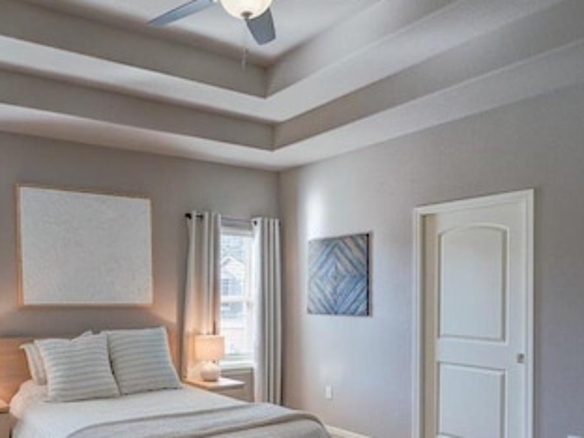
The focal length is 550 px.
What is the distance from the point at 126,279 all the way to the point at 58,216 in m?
0.79

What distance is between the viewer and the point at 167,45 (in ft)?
12.4

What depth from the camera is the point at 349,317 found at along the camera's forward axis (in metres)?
5.11

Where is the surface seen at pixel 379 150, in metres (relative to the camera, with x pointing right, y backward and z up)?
(0.69, -5.05, 0.56)

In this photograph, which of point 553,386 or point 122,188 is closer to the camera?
point 553,386

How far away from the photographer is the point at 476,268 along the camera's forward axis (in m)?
4.39

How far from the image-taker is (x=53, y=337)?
4063 mm

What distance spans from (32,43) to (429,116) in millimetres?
2808

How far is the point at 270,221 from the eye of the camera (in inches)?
223

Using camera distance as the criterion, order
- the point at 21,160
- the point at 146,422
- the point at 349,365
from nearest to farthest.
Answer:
1. the point at 146,422
2. the point at 21,160
3. the point at 349,365

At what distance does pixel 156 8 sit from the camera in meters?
3.35

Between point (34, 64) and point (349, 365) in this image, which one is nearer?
point (34, 64)

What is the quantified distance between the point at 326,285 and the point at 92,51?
2.98m

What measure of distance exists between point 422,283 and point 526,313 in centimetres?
81

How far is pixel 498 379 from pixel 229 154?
2.82 meters

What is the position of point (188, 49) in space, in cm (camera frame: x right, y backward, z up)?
(-73, -387, 115)

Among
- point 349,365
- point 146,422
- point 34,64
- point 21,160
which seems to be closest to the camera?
point 146,422

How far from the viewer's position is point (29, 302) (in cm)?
397

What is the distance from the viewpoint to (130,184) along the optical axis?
4.75m

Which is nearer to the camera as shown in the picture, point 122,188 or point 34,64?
point 34,64

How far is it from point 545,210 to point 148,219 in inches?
116

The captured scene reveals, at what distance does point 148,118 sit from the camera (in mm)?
4256

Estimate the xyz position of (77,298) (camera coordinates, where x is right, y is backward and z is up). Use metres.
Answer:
(-1.75, -4.24, -0.64)
